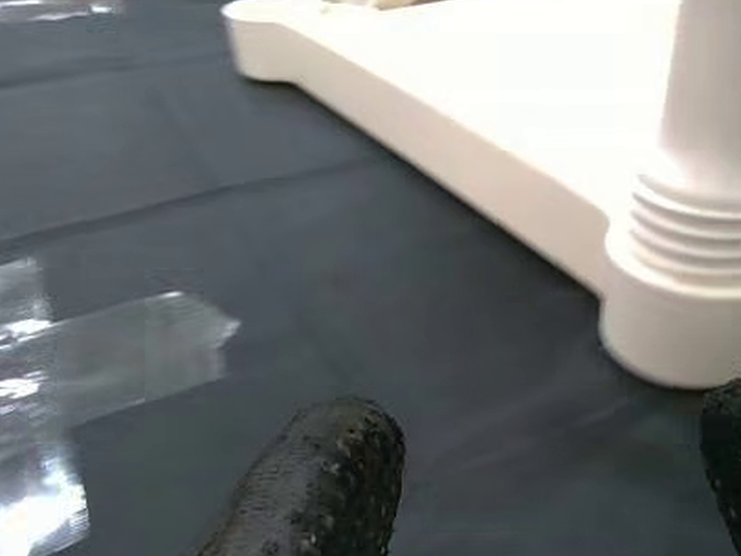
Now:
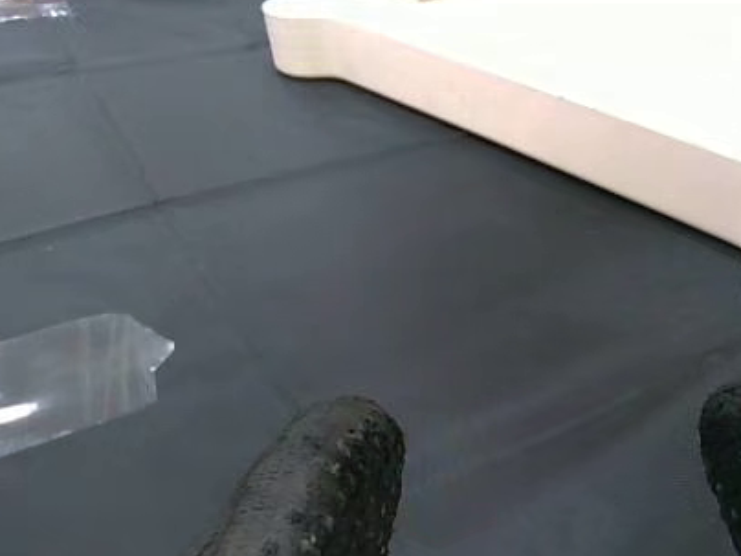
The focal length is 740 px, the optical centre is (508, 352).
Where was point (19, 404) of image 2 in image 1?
[93, 376]
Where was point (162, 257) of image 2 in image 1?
[221, 242]
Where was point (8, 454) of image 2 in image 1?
[87, 420]
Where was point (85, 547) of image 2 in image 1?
[162, 507]
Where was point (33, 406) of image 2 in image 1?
[107, 378]
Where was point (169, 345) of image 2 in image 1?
[233, 325]
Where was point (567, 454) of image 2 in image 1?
[612, 433]
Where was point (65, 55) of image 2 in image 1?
[120, 50]
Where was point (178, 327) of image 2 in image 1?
[239, 308]
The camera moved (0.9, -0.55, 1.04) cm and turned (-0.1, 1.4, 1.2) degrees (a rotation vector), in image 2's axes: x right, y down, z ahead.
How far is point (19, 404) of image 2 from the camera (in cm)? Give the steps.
Match in image 1: (93, 376)
Lens distortion: too large to triangulate
Depth: about 20.5 cm
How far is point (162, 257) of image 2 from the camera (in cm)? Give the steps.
Match in image 1: (221, 242)
Lens distortion: small
Without the rotation = (221, 242) rotated by (0.1, -1.4, -1.2) degrees = (198, 246)
Disparity in x = 198 - 162 = 36 px
Pixels from centre = 198 - 508 = -310 px
Depth = (focal length * move right - pixels from centre * move ahead) / disparity = (740 * 0.9 - (-310) * 1.04) / 36 = (666 - (-322.4)) / 36 = 988.4 / 36 = 27.5 cm
